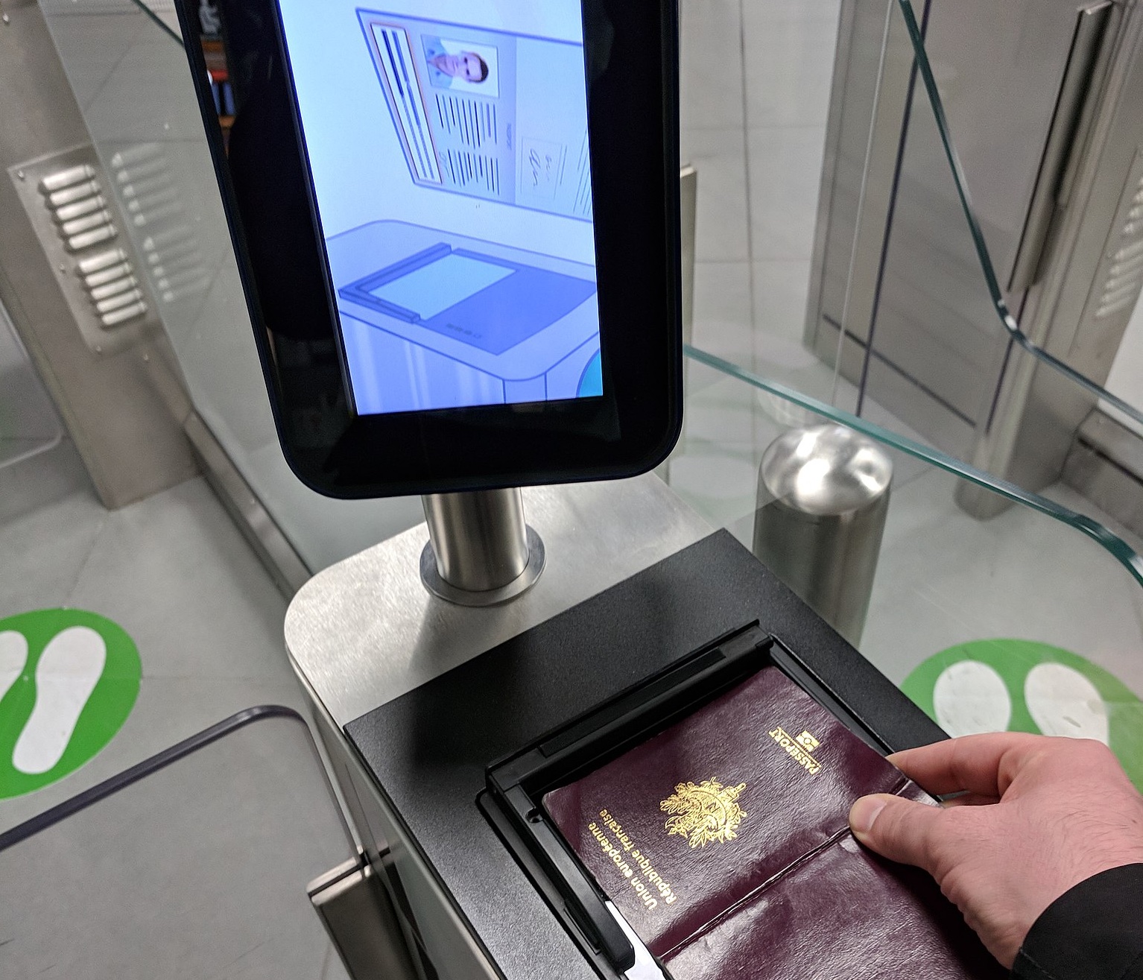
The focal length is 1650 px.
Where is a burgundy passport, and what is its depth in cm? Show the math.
Position in the image: (760, 849)
Edge pixels: (595, 770), (1004, 972)
Apparent size = sqrt((1004 - 595)**2 + (972 - 770)**2) = 456 px
Physical size ~ 17.0 cm
Depth = focal length * physical size / apparent size = 1650 * 17.0 / 456 = 61.5 cm
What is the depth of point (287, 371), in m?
0.624
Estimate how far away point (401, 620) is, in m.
0.715
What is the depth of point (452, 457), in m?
0.646
